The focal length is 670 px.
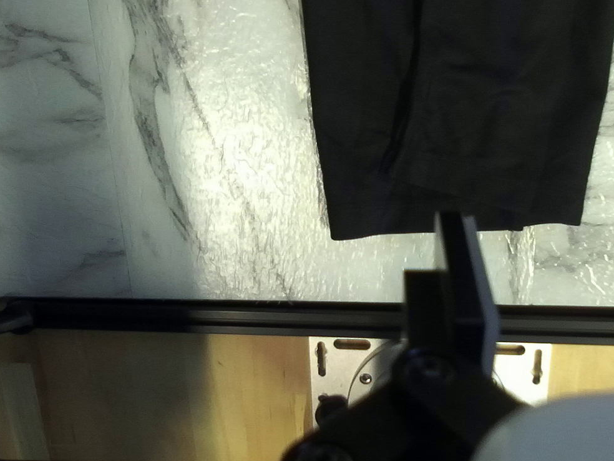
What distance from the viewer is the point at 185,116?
19.57 inches

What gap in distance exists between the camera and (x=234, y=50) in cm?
47.6

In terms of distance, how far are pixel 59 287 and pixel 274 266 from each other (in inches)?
6.83

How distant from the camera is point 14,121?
0.52m

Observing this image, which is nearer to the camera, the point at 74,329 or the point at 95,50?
the point at 95,50

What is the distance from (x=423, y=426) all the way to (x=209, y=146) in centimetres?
41.9

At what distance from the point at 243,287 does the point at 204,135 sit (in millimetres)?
118

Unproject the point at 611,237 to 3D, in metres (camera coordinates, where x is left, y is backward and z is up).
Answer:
(-0.216, -0.467, -0.005)

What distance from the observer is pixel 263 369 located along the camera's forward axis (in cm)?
55.8

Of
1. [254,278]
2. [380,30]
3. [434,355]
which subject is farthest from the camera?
[254,278]

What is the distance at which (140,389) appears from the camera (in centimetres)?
58.7

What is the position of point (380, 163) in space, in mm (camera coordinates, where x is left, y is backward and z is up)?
(-52, -472, 46)

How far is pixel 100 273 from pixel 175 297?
61 mm

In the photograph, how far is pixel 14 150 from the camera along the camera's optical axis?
529mm

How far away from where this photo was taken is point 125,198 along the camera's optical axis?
52.6cm

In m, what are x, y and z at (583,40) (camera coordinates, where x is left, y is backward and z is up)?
(-0.177, -0.428, 0.122)

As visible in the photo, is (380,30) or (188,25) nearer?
(380,30)

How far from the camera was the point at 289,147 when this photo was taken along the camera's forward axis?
49.0cm

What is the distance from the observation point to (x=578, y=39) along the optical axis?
42.8 centimetres

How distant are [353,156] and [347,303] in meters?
0.12

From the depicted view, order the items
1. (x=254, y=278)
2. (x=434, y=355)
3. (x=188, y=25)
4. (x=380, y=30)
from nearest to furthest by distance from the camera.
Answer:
(x=434, y=355), (x=380, y=30), (x=188, y=25), (x=254, y=278)

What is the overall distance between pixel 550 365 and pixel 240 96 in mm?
304
